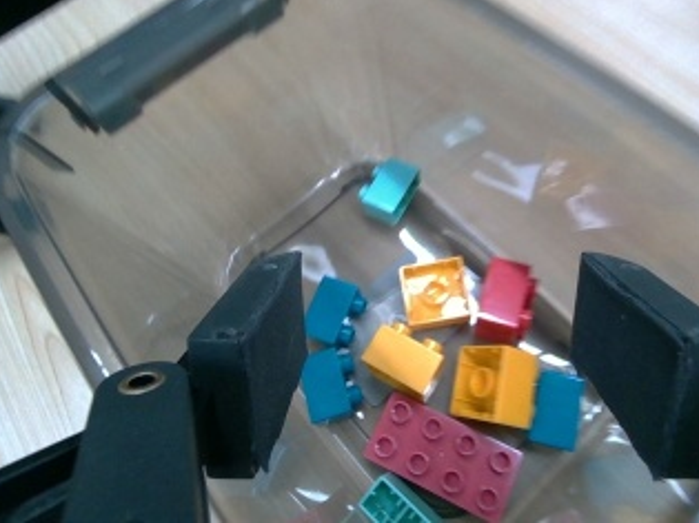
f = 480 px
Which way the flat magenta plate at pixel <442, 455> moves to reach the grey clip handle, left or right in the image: left.
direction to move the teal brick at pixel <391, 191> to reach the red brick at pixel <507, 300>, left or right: right
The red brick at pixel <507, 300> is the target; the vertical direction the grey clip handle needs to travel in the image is down.
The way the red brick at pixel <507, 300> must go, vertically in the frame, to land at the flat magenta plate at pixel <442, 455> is down.
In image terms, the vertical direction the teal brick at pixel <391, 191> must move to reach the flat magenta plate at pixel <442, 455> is down.
